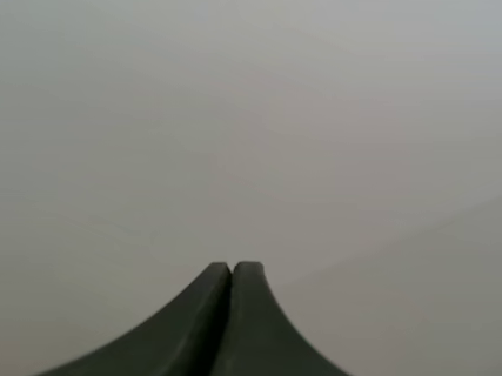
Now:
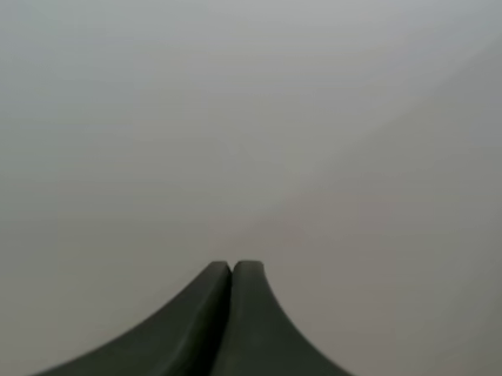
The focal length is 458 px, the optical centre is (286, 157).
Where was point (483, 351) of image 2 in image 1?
out of view
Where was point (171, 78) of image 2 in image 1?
[168, 135]
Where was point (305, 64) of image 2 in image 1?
[335, 148]
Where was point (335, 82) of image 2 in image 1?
[367, 176]
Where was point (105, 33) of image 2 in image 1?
[93, 67]
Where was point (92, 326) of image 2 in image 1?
[51, 366]
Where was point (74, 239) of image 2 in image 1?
[38, 283]
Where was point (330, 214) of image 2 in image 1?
[329, 311]
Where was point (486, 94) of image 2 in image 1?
out of view
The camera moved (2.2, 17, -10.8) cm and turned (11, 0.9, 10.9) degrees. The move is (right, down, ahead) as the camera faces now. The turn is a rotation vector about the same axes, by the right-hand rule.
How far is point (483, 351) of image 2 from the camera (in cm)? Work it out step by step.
In image 1: out of view, so can't triangulate
Depth ≈ 57.6 cm
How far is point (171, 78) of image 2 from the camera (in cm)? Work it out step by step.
In image 1: (168, 135)
Lens distortion: small
Without the rotation = (168, 135) rotated by (-11, -0.9, -10.9) degrees = (165, 247)
Disparity in y = 247 − 78 = 169 px
Pixels from centre = 247 − 157 = 90 px
Depth = (focal length × move down − pixels from centre × move ahead) ÷ disparity = (458 × 17 − 90 × (-10.8)) ÷ 169 = (7786 − (-972)) ÷ 169 = 8758 ÷ 169 = 51.8 cm
